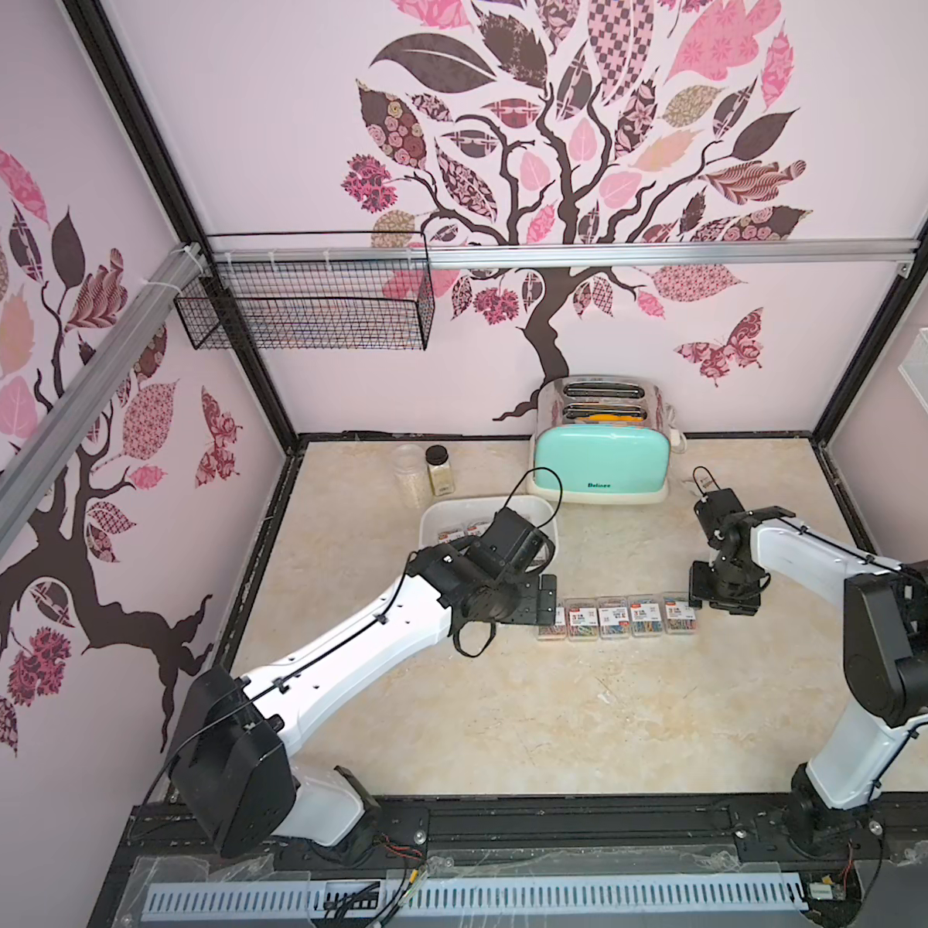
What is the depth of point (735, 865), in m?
0.730
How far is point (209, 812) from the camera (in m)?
0.428
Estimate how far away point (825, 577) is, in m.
0.576
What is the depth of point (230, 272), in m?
0.932
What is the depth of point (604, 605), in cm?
96.1
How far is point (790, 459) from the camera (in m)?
1.211
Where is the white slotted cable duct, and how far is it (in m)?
(629, 891), 0.718 m
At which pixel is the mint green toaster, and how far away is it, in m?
(603, 438), 0.993 m
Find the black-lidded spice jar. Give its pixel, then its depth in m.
(442, 479), 1.092 m
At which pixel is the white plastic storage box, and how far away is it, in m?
(438, 524), 1.024 m
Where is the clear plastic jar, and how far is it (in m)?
(411, 475), 1.048 m
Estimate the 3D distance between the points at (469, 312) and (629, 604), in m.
0.608
